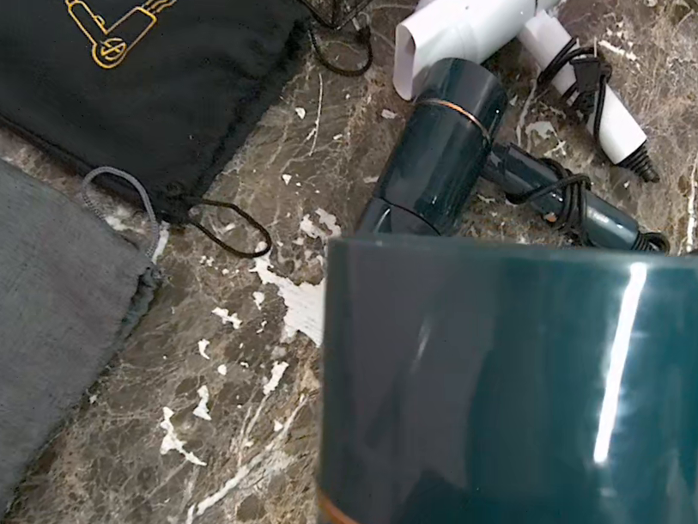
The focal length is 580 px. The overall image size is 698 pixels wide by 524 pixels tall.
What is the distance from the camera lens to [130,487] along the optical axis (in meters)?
0.388

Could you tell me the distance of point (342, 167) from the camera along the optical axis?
1.490 feet

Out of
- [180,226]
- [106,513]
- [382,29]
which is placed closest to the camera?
[106,513]

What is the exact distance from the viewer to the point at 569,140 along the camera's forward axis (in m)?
0.477

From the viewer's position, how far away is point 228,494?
0.390 meters

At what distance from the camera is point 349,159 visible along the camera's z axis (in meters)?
0.456

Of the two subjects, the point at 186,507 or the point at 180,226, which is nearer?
the point at 186,507

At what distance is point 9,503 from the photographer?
382 mm

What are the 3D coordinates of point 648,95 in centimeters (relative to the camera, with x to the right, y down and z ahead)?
(27.8, -14.4, 49.6)

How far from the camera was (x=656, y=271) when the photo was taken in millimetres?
67

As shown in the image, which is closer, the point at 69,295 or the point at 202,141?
the point at 69,295

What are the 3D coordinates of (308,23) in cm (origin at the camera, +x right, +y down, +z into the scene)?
(-2.6, -16.9, 45.7)

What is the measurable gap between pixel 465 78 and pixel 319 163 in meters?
0.125

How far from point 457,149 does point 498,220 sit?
0.084 meters

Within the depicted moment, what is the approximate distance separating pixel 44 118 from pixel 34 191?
0.045 metres

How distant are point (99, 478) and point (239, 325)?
4.70 inches

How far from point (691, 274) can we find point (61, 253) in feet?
1.345

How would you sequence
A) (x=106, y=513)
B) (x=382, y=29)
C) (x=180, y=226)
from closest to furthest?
(x=106, y=513)
(x=180, y=226)
(x=382, y=29)

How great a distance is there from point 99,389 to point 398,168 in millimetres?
235

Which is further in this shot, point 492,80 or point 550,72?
point 550,72

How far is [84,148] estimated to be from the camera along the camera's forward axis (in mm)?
423

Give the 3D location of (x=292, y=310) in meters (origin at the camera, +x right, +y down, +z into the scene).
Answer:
(-0.036, 0.033, 0.423)

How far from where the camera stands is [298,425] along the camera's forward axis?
1.325ft
